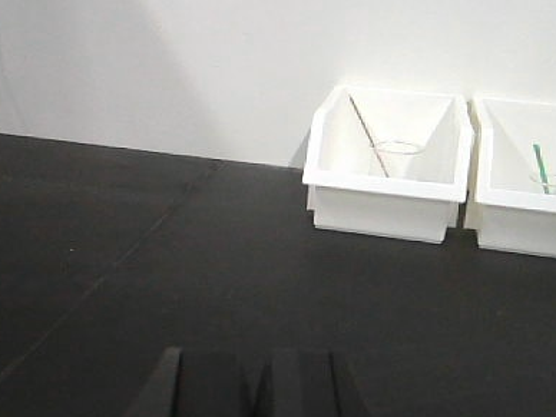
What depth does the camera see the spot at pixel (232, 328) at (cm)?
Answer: 52.1 cm
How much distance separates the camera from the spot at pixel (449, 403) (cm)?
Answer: 45.2 cm
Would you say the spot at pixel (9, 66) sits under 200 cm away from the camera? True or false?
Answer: true
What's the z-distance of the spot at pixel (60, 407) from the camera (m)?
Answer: 0.419 m
